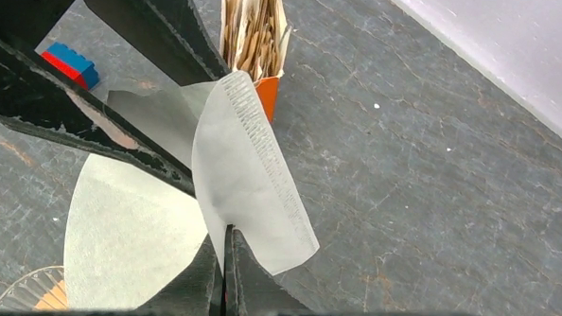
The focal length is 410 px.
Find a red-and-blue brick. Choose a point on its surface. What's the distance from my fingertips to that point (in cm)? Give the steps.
Where the fingertips would meet: pixel (225, 237), depth ≈ 15.0 cm
Red-and-blue brick: pixel (68, 60), depth ≈ 49.7 cm
Ahead = object depth - fingertip depth = 49.7 - 15.0 = 34.7 cm
Right of the fingertips ≈ -19.5 cm
Down from the fingertips ≈ -17.7 cm
Total distance = √(ahead² + right² + down²) = √(34.7² + (-19.5)² + (-17.7)²) = 43.6 cm
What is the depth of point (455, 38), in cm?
54.9
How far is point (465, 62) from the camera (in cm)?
53.5
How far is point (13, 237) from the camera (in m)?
0.43
